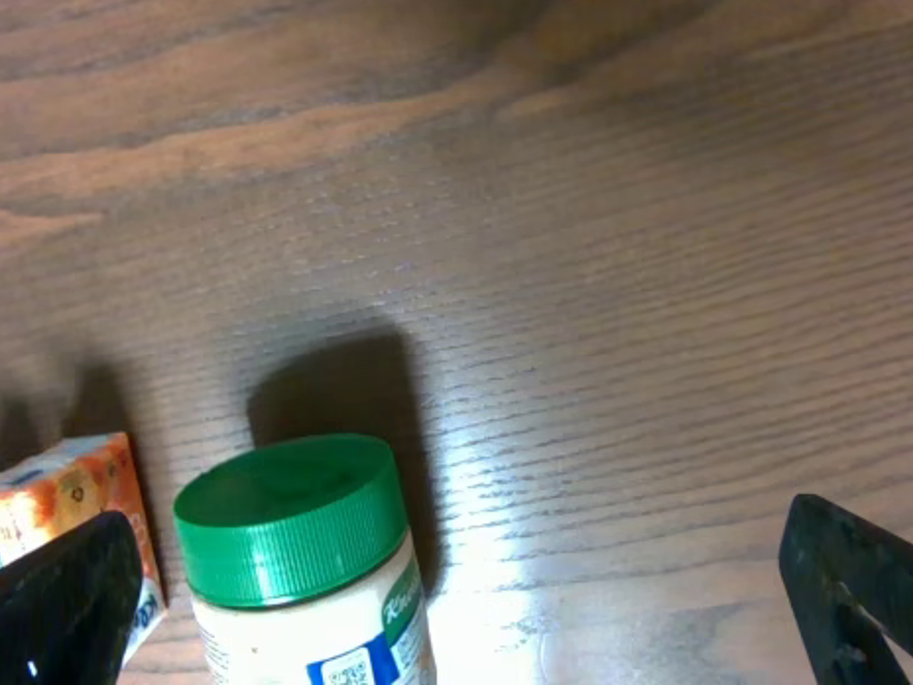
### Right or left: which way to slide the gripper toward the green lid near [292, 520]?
Hmm, left.

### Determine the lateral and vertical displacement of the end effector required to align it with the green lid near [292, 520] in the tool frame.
Go 3.9 centimetres left and 4.0 centimetres down.

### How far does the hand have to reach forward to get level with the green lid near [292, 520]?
Something like 5.5 centimetres.

